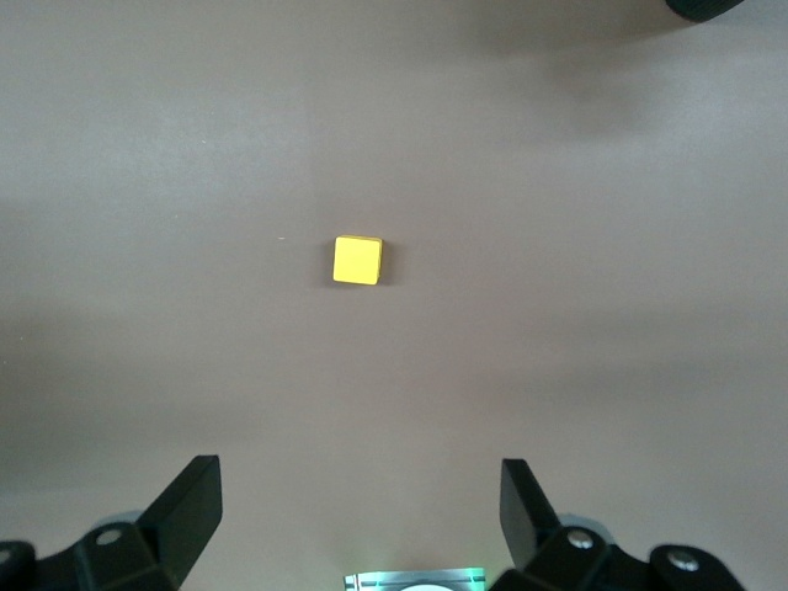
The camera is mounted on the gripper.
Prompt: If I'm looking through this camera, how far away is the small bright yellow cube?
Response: 0.526m

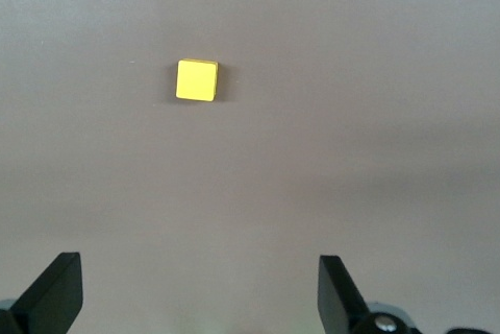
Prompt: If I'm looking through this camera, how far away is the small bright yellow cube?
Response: 0.522m

